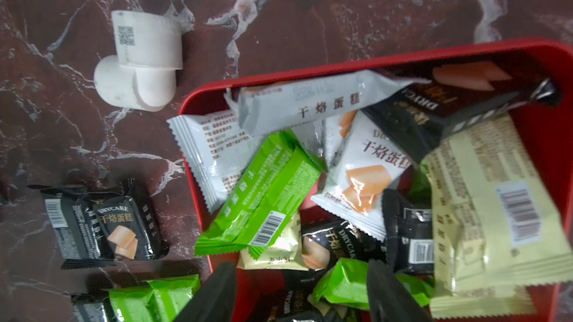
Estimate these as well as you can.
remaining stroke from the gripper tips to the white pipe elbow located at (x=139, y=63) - 3in
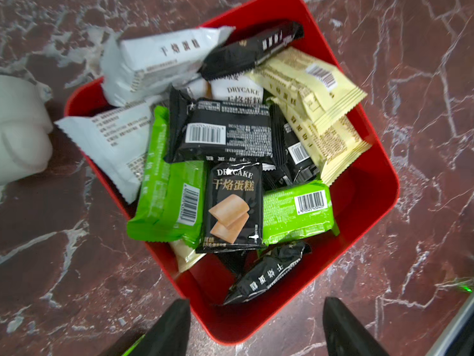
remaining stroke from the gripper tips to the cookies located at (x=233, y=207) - 3in
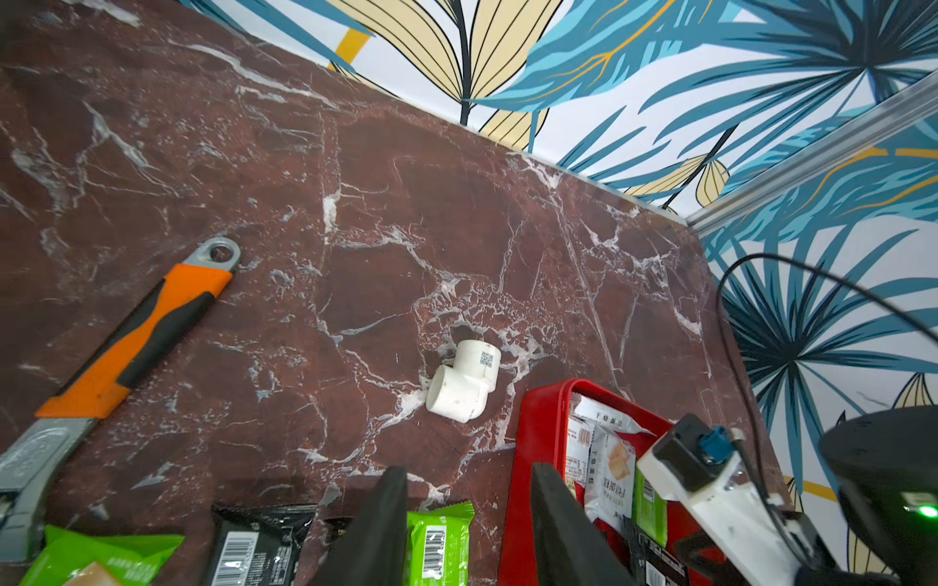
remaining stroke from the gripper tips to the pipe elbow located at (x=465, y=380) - 5in
